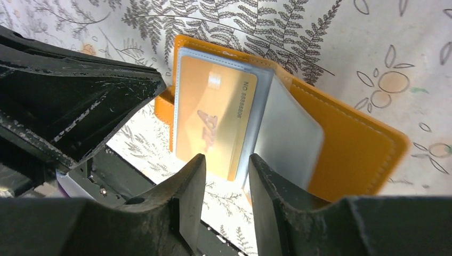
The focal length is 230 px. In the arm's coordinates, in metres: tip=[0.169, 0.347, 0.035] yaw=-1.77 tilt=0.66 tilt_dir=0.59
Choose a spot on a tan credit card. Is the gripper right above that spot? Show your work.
Tan credit card: at (217, 87)
Where the gripper would land: (237, 149)
Gap right in the picture ≈ -0.014 m
Gap up in the picture ≈ 0.042 m
Picture right, in the arm's axes = (cos(yaw), sin(yaw)) = (cos(-1.77), sin(-1.77)) = (-0.198, -0.980)
Picture up, in the arm's axes = (-sin(yaw), cos(yaw)) = (0.980, -0.198)
Move = gap right × picture right + gap up × picture up = -0.014 × (-0.198, -0.980) + 0.042 × (0.980, -0.198) = (0.044, 0.005) m
Target = tip + move = (0.169, 0.347) + (0.044, 0.005) = (0.213, 0.352) m
Distance to move = √(0.044² + 0.005²) = 0.044 m
Lined up (within 0.02 m)? 0.044 ≥ 0.02, so no
